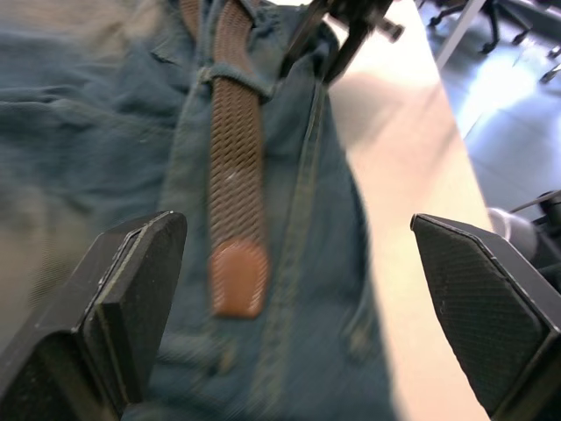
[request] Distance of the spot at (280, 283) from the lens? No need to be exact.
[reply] 19 centimetres.
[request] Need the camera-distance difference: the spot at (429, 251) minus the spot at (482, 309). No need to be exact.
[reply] 2 centimetres.
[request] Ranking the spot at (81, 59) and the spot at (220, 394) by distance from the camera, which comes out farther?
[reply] The spot at (81, 59).
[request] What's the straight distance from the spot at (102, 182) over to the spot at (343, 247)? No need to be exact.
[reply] 15 centimetres.
